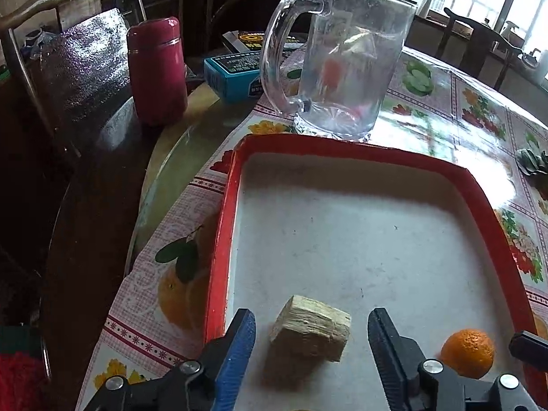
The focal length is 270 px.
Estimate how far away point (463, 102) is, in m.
0.331
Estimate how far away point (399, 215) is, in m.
0.204
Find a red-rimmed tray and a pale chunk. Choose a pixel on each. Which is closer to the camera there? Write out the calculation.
Red-rimmed tray: pixel (354, 227), depth ≈ 19.0 cm
Pale chunk: pixel (310, 328), depth ≈ 12.2 cm
Depths: 12.2 < 19.0
Closer to the camera: pale chunk
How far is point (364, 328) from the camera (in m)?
0.152
